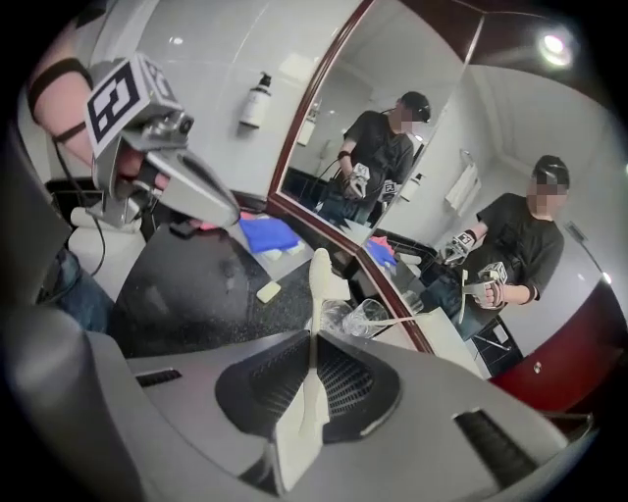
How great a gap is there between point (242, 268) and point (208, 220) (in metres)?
0.272

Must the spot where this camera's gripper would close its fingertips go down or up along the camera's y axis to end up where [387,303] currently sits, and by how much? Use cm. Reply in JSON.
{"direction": "down", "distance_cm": 7.0}

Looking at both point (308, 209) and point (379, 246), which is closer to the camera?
point (308, 209)

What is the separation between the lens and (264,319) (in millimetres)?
293

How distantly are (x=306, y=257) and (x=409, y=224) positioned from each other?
86.4 centimetres

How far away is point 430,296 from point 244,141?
111.7cm

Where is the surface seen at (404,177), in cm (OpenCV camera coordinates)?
(23.3, -20.2, 32.9)

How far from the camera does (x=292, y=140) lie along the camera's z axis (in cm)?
40.8

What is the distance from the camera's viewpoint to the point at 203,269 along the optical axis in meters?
0.310

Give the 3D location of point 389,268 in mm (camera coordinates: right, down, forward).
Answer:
(332, 62, 633)

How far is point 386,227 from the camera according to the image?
88.1 centimetres

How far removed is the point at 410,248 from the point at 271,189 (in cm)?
122.3

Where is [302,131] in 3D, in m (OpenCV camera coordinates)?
(-0.053, -0.482, 0.480)

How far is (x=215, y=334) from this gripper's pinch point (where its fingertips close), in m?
0.236

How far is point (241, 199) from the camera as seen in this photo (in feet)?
1.660

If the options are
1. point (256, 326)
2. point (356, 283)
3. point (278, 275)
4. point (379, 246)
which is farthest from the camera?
point (379, 246)

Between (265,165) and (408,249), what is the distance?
1.263m

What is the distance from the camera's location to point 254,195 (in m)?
0.515

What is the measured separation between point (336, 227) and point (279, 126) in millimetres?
381

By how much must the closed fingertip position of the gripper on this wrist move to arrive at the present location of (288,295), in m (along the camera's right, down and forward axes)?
(-0.063, 0.053, 0.261)

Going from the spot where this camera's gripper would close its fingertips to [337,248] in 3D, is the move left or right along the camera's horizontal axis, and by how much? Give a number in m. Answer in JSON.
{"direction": "right", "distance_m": 0.076}

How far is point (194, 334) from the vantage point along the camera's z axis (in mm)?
204

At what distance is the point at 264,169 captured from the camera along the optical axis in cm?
45.9

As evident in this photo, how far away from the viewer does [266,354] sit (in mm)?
67

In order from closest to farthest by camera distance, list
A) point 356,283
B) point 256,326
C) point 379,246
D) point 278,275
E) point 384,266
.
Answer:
point 256,326 < point 278,275 < point 356,283 < point 384,266 < point 379,246

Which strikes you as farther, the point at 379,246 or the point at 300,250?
the point at 379,246

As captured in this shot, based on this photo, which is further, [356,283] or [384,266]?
[384,266]
